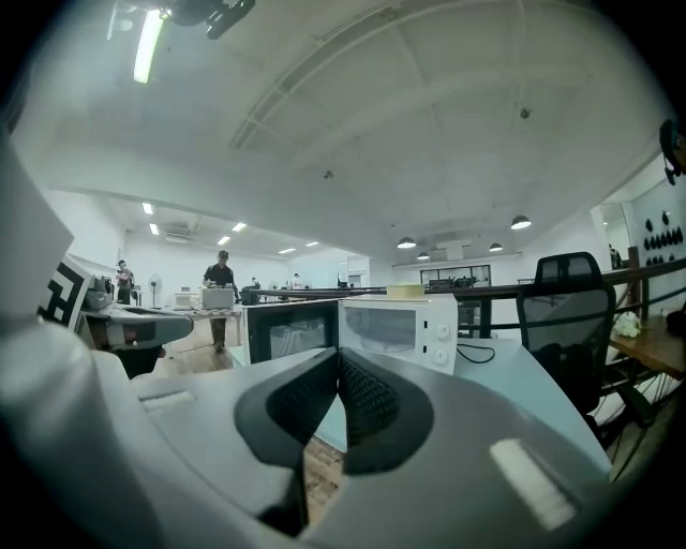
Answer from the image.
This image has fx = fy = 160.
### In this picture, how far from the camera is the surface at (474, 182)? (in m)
2.75 m

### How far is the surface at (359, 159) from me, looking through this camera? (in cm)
270 cm

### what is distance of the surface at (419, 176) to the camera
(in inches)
116 in

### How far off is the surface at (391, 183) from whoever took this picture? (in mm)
3259 mm

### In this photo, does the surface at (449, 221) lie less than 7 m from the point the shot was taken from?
Yes

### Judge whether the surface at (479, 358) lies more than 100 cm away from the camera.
No

